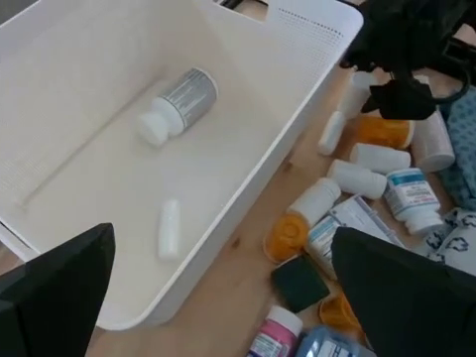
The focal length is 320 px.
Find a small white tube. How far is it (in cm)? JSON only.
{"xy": [170, 228], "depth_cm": 42.3}
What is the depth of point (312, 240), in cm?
39.8
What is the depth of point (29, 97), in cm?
38.3
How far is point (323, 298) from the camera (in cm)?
39.0
